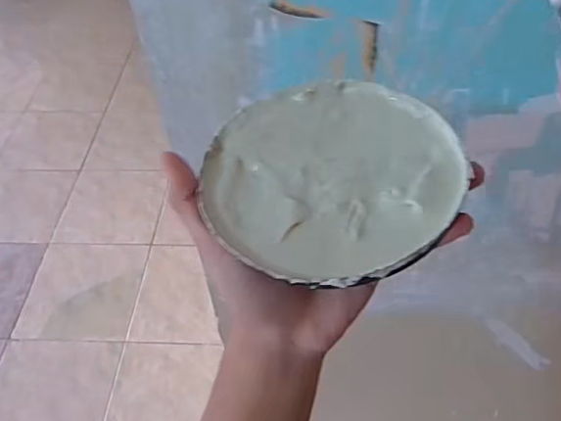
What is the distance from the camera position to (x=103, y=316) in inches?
69.98

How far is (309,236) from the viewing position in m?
0.299

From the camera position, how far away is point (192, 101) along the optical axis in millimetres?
506

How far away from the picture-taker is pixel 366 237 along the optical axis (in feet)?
0.968

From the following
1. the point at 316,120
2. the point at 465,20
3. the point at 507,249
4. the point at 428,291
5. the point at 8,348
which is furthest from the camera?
the point at 8,348

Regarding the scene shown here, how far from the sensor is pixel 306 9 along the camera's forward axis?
0.435 meters

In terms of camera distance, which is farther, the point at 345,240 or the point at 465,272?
the point at 465,272

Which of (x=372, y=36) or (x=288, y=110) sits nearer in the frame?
(x=288, y=110)

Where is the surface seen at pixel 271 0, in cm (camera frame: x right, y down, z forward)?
(-0.7, -16.4, 42.9)

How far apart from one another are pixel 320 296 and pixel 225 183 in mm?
86

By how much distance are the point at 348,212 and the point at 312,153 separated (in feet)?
0.163

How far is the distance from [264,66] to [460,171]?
22.6cm

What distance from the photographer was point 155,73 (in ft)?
1.598

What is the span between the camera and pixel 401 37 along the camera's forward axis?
449 mm

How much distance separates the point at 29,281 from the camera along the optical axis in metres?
1.961

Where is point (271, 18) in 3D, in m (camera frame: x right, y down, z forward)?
(-0.007, -0.154, 0.440)

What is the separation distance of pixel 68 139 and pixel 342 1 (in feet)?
7.303

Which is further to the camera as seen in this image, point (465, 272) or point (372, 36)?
point (465, 272)

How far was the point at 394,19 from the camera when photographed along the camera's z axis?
0.437m

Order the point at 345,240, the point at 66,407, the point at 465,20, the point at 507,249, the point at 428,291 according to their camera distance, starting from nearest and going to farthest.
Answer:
the point at 345,240, the point at 465,20, the point at 507,249, the point at 428,291, the point at 66,407

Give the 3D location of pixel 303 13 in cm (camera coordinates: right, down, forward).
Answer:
(1.9, -15.6, 43.7)

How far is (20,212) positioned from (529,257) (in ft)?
6.657

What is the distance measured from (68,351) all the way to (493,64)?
1572 mm
